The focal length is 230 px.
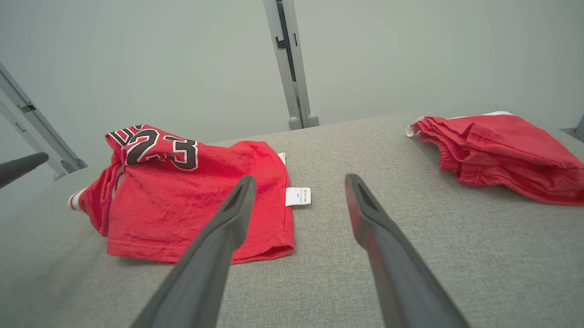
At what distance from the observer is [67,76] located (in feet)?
2.495

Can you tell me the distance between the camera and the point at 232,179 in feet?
0.989

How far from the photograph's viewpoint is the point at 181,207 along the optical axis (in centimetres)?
26.5

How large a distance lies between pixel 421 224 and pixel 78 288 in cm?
38.7

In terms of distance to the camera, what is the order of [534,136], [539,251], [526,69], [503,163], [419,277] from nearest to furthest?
[419,277], [539,251], [503,163], [534,136], [526,69]

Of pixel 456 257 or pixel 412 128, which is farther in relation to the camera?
pixel 412 128

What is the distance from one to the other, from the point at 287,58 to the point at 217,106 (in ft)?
0.994

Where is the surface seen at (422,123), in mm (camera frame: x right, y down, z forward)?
(181, -55, 308)

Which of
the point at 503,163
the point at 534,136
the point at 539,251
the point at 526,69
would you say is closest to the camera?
the point at 539,251

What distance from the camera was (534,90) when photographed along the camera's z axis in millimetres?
708

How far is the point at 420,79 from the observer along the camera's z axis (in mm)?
721

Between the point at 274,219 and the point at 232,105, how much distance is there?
64.3 cm

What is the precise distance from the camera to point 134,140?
0.291 meters

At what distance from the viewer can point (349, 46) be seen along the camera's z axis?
2.232 feet

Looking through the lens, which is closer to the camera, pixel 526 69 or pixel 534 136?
pixel 534 136

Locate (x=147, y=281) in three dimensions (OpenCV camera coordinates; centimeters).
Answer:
(-15.5, 12.7, 23.5)

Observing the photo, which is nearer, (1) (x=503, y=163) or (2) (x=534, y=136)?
(1) (x=503, y=163)

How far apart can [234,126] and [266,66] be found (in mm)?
257

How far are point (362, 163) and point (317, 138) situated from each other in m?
0.116

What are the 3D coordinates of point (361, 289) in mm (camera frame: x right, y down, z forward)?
(60, 109, 192)

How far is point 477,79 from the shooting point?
2.317ft

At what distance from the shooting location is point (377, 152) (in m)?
0.337

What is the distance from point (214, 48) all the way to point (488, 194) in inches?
29.98
